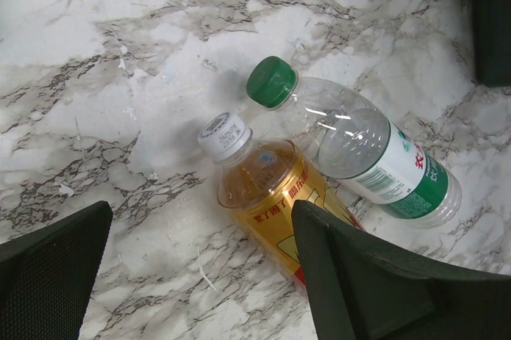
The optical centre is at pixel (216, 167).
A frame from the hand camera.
Identify the bottle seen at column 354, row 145 and give its position relative to the camera as x, y, z in cm, using the axes x right, y down, z forward.
(10.5, -1.7, 24.1)

The camera defines the axes x right, y down, z forward. What's the position of the label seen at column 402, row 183 relative to it in cm?
(14.4, 1.3, 24.4)

